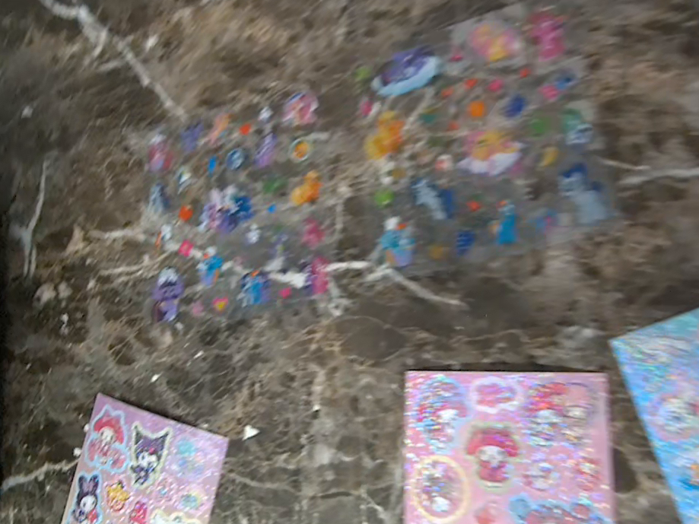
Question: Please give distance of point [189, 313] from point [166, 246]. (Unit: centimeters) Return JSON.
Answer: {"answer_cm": 4.1}

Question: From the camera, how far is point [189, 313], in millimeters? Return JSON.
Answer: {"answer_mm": 287}

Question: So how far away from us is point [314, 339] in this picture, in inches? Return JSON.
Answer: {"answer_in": 10.2}

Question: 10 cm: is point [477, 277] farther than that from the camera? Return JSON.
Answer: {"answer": true}

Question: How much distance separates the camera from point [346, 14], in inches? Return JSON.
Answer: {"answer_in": 11.4}

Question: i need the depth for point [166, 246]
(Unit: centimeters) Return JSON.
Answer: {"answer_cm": 30.1}

